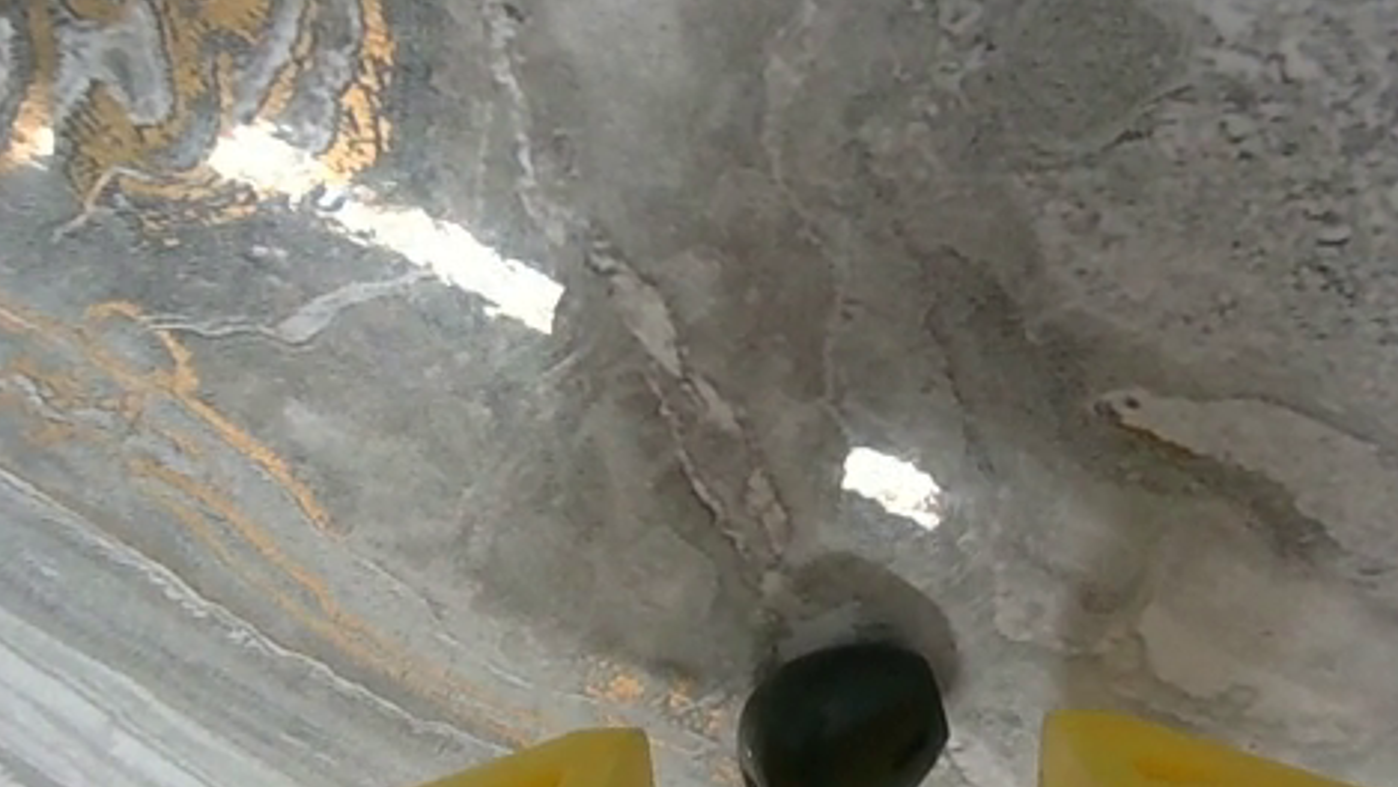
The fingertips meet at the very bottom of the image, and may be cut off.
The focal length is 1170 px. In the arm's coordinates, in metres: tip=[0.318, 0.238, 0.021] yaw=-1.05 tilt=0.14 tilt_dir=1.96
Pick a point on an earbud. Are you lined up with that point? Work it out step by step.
Earbud: at (845, 728)
Going straight down, the gripper lands at: (845, 770)
Error right in the picture ≈ 0.001 m
Error up in the picture ≈ 0.005 m
Picture right, in the arm's axes = (cos(yaw), sin(yaw)) = (cos(-1.05), sin(-1.05)) = (0.498, -0.867)
Picture up, in the arm's axes = (-sin(yaw), cos(yaw)) = (0.867, 0.498)
Move = error right * picture right + error up * picture up = 0.001 * (0.498, -0.867) + 0.005 * (0.867, 0.498) = (0.005, 0.002) m
Goal = tip + move = (0.318, 0.238) + (0.005, 0.002) = (0.323, 0.240) m
Distance to move = sqrt(0.005^2 + 0.002^2) = 0.005 m
Lined up (within 0.02 m)? 0.005 < 0.02, so yes
